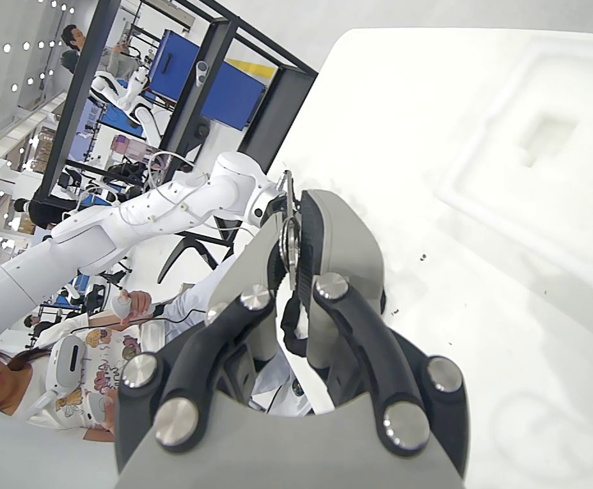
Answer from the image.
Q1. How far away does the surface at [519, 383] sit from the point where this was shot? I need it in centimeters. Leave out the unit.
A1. 29.4

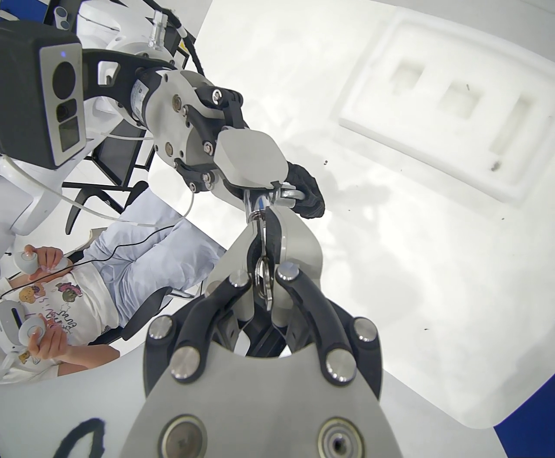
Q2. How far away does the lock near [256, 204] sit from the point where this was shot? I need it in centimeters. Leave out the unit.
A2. 13.9

